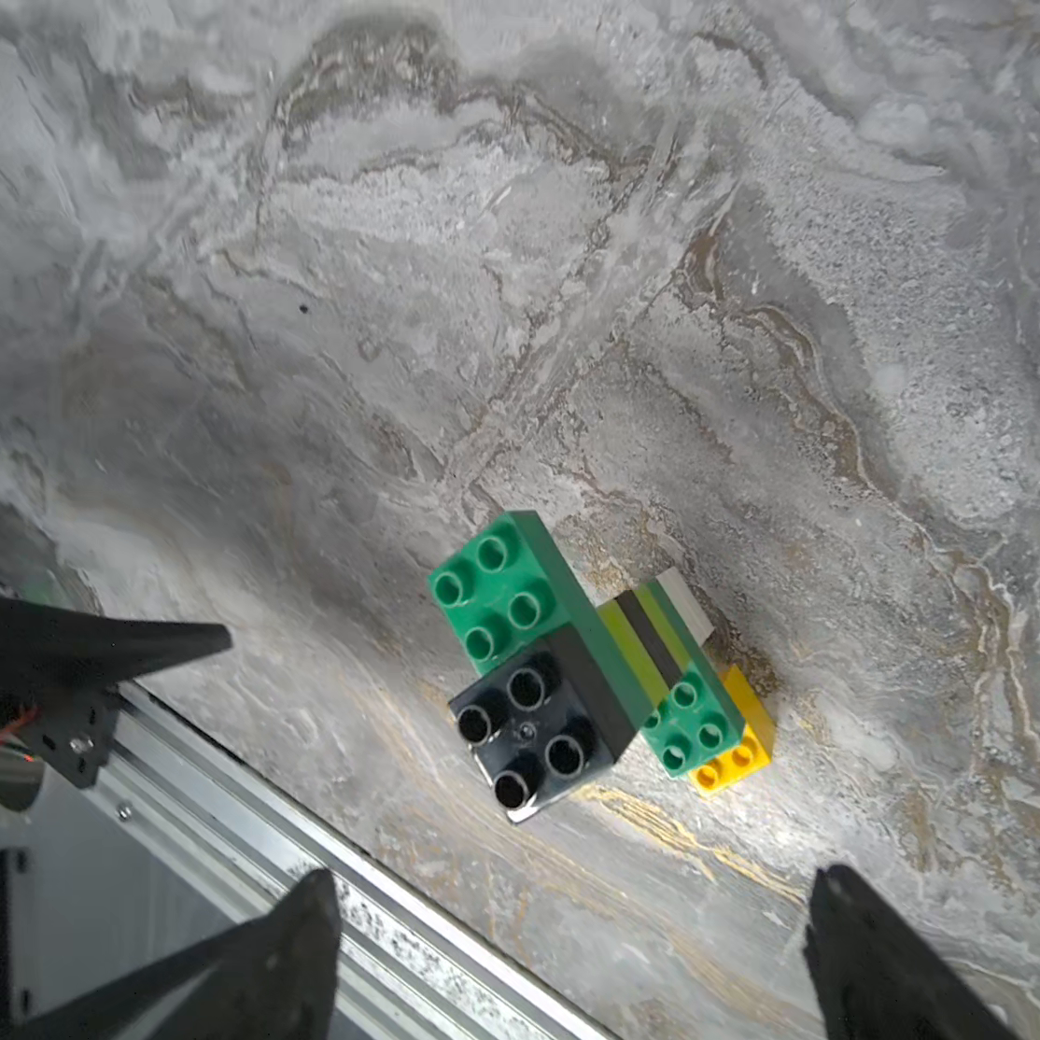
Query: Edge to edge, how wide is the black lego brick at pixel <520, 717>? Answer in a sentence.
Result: The width of the black lego brick at pixel <520, 717> is 3.5cm.
